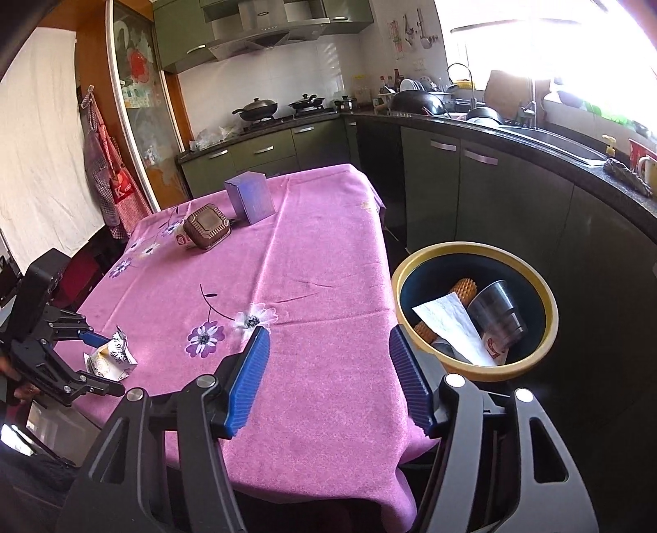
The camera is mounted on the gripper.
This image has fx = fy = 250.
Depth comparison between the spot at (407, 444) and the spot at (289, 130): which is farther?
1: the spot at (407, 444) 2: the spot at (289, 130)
2: the spot at (289, 130)

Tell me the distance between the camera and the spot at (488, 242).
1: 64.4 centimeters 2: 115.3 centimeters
1: 64.4 centimeters

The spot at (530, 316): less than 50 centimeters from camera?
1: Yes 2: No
1: Yes

